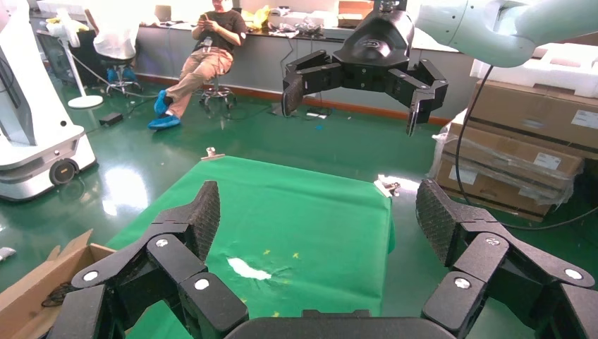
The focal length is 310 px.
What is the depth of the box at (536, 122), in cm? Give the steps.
True size ≈ 29.2 cm
Edges: (532, 143), (545, 88)
Apparent size = √((545 - 532)² + (143 - 88)²) = 57 px
Depth = focal length × true size / apparent size = 310 × 29.2 / 57 = 158.8 cm
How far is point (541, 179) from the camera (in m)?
1.715
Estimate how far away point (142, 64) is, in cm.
392.0
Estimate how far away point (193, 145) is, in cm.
268.5
